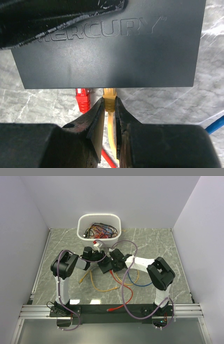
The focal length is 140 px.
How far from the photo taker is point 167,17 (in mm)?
96

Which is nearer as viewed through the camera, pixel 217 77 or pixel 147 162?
pixel 147 162

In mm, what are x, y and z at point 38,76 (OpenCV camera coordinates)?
(-71, -7, 128)

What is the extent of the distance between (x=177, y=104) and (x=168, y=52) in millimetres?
69

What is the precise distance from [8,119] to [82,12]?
0.198m

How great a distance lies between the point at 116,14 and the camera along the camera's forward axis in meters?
0.100

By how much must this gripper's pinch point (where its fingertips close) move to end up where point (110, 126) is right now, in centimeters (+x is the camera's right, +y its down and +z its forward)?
(0.1, 2.9, 0.3)

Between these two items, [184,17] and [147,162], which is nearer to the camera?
[147,162]

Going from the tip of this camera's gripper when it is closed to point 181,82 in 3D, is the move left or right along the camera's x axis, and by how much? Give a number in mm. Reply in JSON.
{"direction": "right", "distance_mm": 60}

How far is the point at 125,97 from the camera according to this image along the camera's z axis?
154 millimetres

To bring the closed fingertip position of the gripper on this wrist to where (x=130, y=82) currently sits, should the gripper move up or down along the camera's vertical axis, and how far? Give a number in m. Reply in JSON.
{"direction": "up", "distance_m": 0.019}

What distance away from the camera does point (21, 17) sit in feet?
0.246

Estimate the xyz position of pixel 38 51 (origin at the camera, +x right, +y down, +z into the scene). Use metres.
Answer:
(-0.066, -0.028, 0.118)

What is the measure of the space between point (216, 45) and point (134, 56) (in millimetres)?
76

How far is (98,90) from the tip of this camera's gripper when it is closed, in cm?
1.7

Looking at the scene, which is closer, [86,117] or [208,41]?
[86,117]

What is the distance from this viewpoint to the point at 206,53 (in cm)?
12.4

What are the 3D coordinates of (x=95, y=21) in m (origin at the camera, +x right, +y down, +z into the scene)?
(-0.015, -0.047, 0.104)

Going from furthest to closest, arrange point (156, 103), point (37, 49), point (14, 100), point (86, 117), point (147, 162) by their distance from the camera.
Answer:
point (14, 100)
point (156, 103)
point (37, 49)
point (86, 117)
point (147, 162)

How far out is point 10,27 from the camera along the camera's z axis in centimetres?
7.7

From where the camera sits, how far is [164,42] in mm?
102

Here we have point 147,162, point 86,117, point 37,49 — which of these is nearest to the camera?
point 147,162

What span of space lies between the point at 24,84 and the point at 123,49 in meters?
0.102

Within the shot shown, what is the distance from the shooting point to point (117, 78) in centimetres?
11.9

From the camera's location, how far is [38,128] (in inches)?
1.33

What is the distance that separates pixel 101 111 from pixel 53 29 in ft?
0.222

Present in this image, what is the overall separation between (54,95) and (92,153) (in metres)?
0.113
